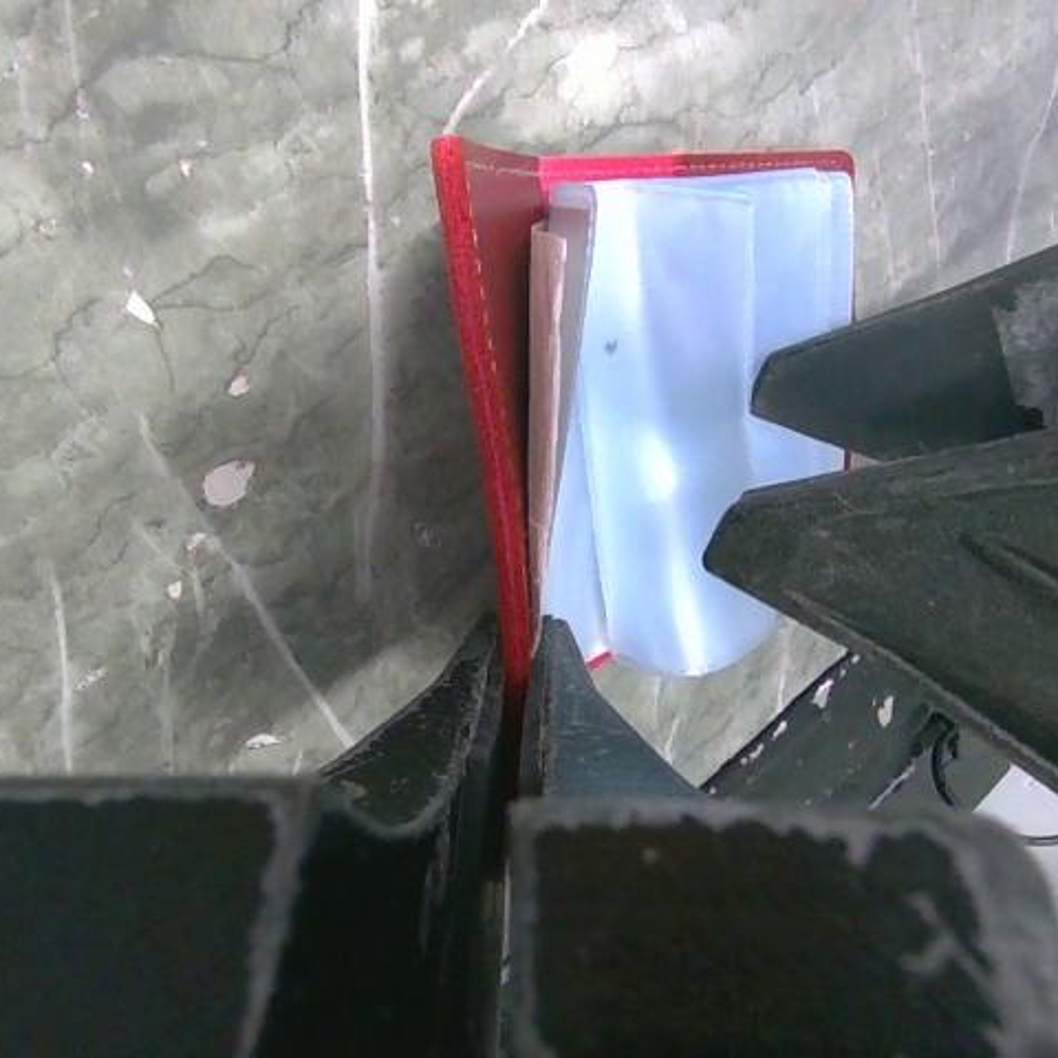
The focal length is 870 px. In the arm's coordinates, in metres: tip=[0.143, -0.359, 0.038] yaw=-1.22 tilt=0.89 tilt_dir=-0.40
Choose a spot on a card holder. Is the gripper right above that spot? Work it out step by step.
Card holder: pixel (660, 397)
Where the gripper would land: (473, 598)
Offset right in the image ≈ 0.032 m
Offset up in the image ≈ 0.038 m
Image right, in the arm's axes = (cos(yaw), sin(yaw)) = (cos(-1.22), sin(-1.22)) = (0.344, -0.939)
Image up, in the arm's axes = (-sin(yaw), cos(yaw)) = (0.939, 0.344)
Move = offset right × image right + offset up × image up = 0.032 × (0.344, -0.939) + 0.038 × (0.939, 0.344) = (0.047, -0.017) m
Goal = tip + move = (0.143, -0.359) + (0.047, -0.017) = (0.190, -0.376) m
Distance to move = √(0.047² + (-0.017)²) = 0.050 m
Lined up (within 0.02 m)? 0.050 ≥ 0.02, so no
